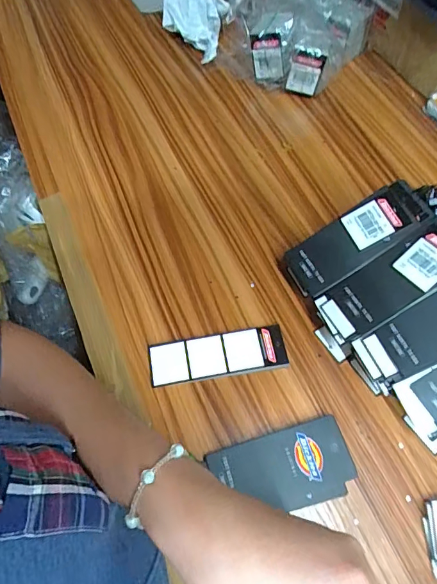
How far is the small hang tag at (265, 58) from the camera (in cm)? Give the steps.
Opposite edges: (265, 35), (270, 82)
True span ≈ 5.7 cm
Apparent span = √((270 - 265)² + (82 - 35)²) = 47 px
Focal length ≈ 410 px
Distance = focal length · true span / apparent span = 410 · 5.7 / 47 = 49.7 cm
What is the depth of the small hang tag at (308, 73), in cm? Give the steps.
Opposite edges: (310, 52), (299, 95)
True span ≈ 5.2 cm
Apparent span = √((310 - 299)² + (95 - 52)²) = 44 px
Distance = focal length · true span / apparent span = 410 · 5.2 / 44 = 48.5 cm
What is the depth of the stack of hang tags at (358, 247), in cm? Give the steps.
Opposite edges: (293, 282), (419, 197)
True span ≈ 13.8 cm
Apparent span = √((419 - 293)² + (282 - 197)²) = 152 px
Distance = focal length · true span / apparent span = 410 · 13.8 / 152 = 37.2 cm
